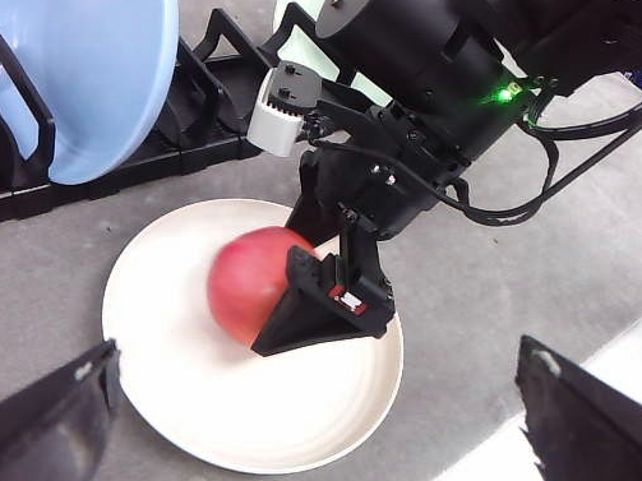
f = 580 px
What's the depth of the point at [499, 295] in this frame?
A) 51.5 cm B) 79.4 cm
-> A
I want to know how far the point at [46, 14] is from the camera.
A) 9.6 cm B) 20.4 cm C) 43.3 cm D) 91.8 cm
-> C
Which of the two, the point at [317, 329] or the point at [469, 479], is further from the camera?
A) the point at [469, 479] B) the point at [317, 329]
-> A
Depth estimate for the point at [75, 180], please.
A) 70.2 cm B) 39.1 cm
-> B
